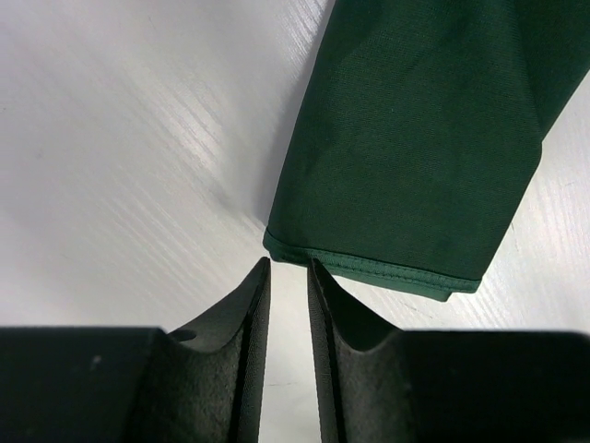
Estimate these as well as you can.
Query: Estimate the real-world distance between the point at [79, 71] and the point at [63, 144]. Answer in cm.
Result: Roughly 3.0 cm
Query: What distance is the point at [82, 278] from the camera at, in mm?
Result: Roughly 174 mm
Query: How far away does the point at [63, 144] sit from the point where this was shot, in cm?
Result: Roughly 14.1 cm
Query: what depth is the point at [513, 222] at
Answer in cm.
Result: Roughly 17.6 cm
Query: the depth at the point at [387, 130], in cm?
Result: Roughly 12.1 cm
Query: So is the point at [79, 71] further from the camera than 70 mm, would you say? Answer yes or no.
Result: Yes
